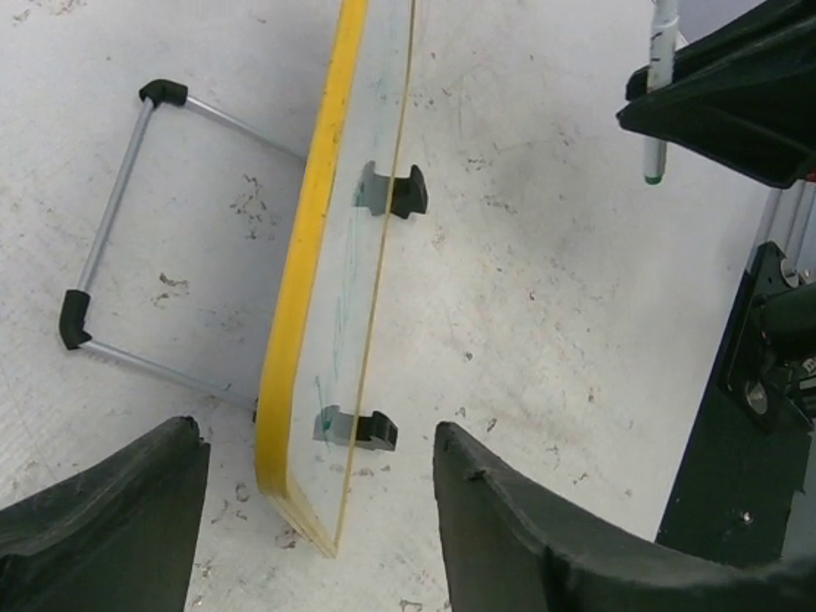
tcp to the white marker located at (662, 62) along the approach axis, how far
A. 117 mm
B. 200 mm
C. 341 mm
B

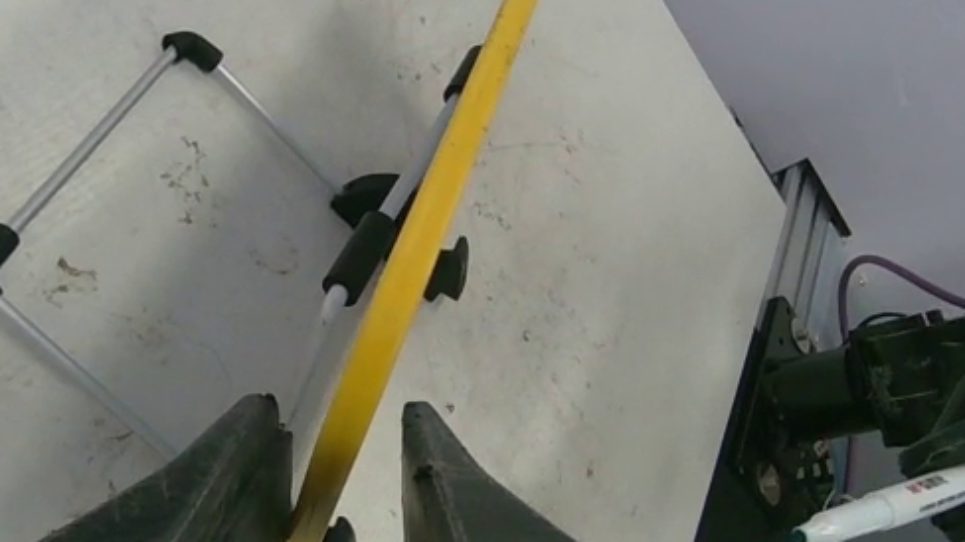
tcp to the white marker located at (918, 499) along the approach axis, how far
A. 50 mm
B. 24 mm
B

